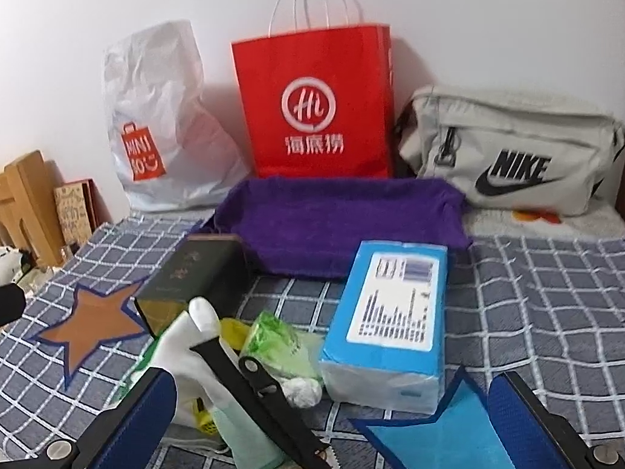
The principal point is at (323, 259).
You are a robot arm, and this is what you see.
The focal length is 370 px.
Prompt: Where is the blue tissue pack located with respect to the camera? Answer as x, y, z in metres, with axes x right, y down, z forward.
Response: [0.036, 0.065, 0.258]

